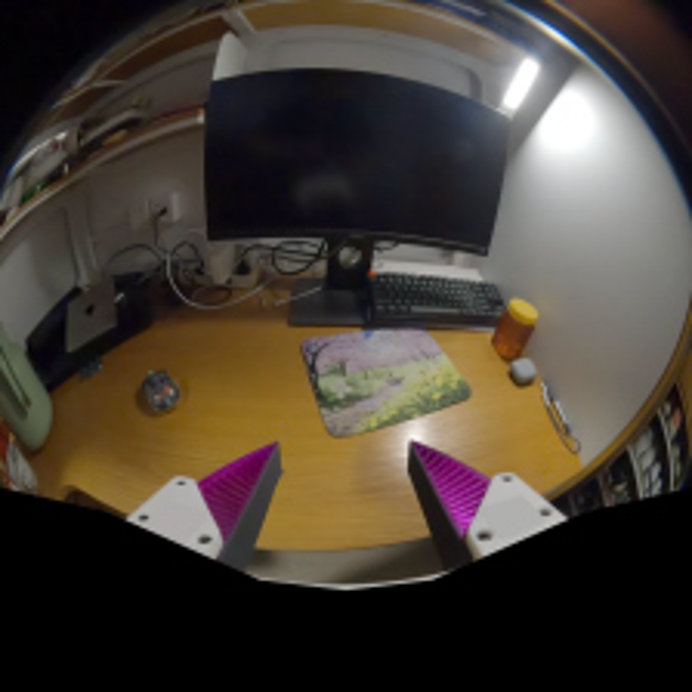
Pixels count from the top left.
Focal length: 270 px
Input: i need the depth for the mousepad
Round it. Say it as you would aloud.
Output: forty-five centimetres
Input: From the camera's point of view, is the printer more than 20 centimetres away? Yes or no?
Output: not in this picture
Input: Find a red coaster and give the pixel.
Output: not in frame
